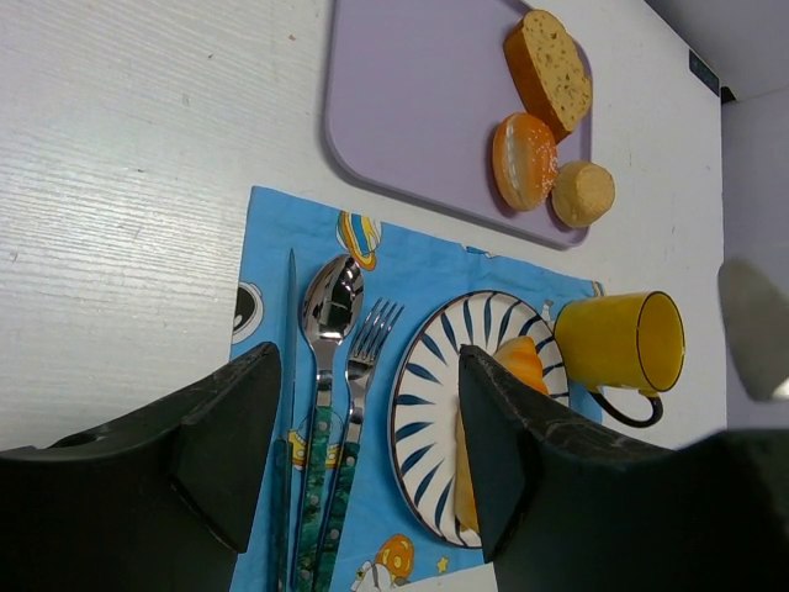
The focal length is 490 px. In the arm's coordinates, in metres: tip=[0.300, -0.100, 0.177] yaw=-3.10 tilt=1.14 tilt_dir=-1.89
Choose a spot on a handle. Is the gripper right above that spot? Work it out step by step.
Handle: pixel (347, 469)
Spot straight below the gripper: (204, 359)
Offset right in the image ~ 0.092 m
Offset up in the image ~ -0.071 m
Image right, in the arm's axes = (cos(yaw), sin(yaw)) = (cos(-3.10), sin(-3.10)) = (-0.999, -0.042)
Image up, in the arm's axes = (-sin(yaw), cos(yaw)) = (0.042, -0.999)
Move = offset right * image right + offset up * image up = 0.092 * (-0.999, -0.042) + (-0.071) * (0.042, -0.999) = (-0.095, 0.067) m
Target = tip + move = (0.300, -0.100) + (-0.095, 0.067) = (0.205, -0.033) m
Length of the move = sqrt((-0.095)**2 + 0.067**2) = 0.116 m
Lined up (within 0.02 m)? 0.116 >= 0.02, so no
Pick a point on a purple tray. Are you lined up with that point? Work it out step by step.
Purple tray: pixel (421, 89)
Spot straight below the gripper: (204, 359)
Offset right in the image ~ 0.153 m
Offset up in the image ~ 0.214 m
Image right, in the arm's axes = (cos(yaw), sin(yaw)) = (cos(-3.10), sin(-3.10)) = (-0.999, -0.042)
Image up, in the arm's axes = (-sin(yaw), cos(yaw)) = (0.042, -0.999)
Move = offset right * image right + offset up * image up = 0.153 * (-0.999, -0.042) + 0.214 * (0.042, -0.999) = (-0.144, -0.220) m
Target = tip + move = (0.300, -0.100) + (-0.144, -0.220) = (0.156, -0.320) m
Length of the move = sqrt((-0.144)**2 + (-0.220)**2) = 0.263 m
Lined up (within 0.02 m)? 0.263 >= 0.02, so no
